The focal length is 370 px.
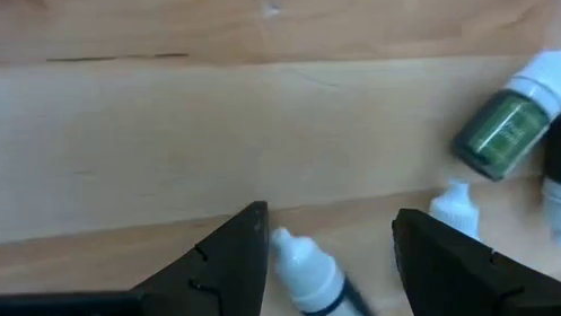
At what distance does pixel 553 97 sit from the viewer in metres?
0.101

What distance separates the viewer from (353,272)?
126 millimetres

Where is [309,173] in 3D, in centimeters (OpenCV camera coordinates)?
(0.9, 0.5, 11.2)

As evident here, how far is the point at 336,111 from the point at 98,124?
0.212 feet

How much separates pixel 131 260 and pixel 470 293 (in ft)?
0.299

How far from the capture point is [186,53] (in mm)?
95

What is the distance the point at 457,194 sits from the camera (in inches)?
4.41

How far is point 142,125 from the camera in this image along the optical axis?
0.325 feet

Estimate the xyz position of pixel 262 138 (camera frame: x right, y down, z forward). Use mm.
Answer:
(-5, -6, 106)

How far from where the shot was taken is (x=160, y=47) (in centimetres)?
9.4

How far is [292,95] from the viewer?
10.3 centimetres

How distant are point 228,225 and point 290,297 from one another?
0.137 feet

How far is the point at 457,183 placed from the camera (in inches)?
4.45

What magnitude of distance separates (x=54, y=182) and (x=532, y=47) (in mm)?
147

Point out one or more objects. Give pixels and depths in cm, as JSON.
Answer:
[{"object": "white-tipped dark vial", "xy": [320, 289], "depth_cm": 10.9}, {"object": "green vial", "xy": [513, 115], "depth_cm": 10.1}]
